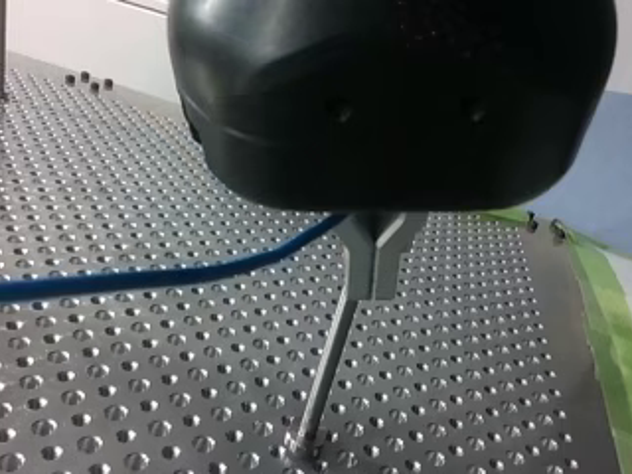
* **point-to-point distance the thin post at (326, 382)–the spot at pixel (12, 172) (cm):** 31.3
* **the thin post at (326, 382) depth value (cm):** 24.9
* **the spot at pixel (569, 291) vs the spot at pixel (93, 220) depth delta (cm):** 9.3
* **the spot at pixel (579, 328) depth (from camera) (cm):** 43.7
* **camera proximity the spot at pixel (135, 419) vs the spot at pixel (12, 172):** spot at pixel (135, 419)
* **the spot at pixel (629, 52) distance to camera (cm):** 109.3
